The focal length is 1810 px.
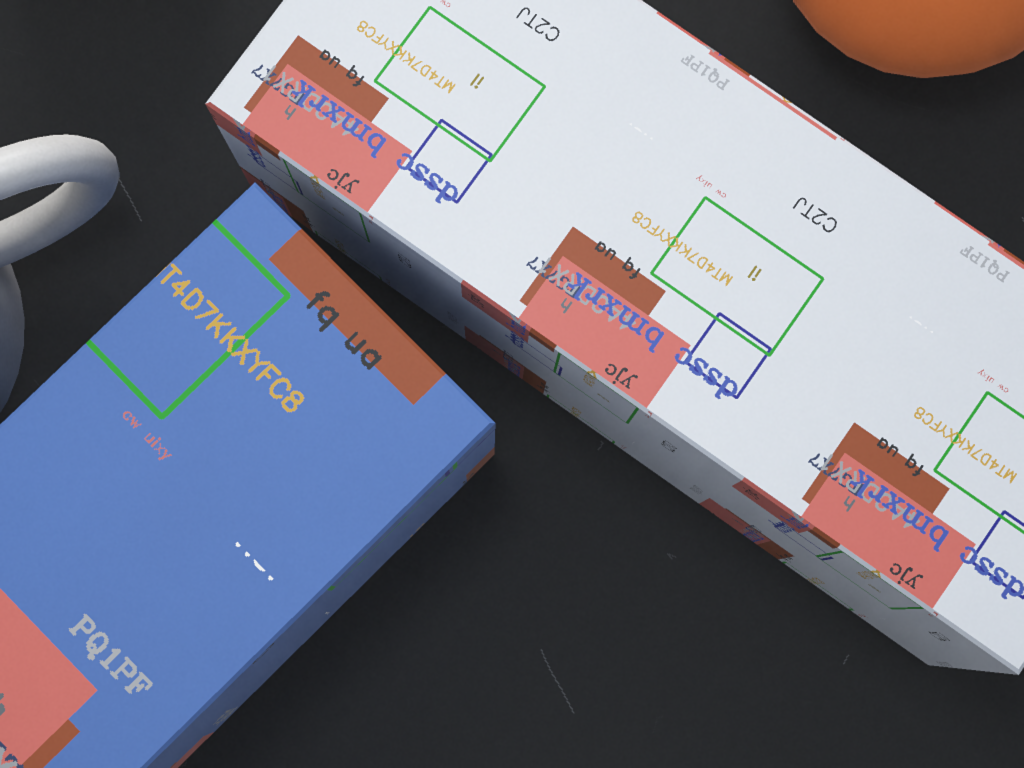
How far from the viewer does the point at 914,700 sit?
42.5 centimetres

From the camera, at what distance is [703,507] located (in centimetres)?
43.0

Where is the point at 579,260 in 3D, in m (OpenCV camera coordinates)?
(0.014, -0.025, 0.361)

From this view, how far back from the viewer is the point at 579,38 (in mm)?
367

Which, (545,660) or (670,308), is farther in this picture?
(545,660)

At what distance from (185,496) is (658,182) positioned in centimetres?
11.3

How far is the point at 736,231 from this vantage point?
1.188ft

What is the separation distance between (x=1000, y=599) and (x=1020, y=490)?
22 mm

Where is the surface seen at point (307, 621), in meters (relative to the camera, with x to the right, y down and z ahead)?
(-0.043, 0.050, 0.381)

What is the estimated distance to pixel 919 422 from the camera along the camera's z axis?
358 mm

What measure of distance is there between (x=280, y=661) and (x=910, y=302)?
162 mm

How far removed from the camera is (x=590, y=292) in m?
0.36

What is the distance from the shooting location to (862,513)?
13.99 inches

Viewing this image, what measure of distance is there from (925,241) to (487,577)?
133 millimetres

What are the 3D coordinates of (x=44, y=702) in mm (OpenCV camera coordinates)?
(-91, 62, 352)

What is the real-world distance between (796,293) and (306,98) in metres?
0.11

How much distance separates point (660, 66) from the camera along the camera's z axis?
36.6cm

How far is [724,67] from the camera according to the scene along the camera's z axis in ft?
1.20

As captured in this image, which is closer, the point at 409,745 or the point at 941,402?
the point at 941,402

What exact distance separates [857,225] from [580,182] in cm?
5.6

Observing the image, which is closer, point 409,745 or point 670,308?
point 670,308
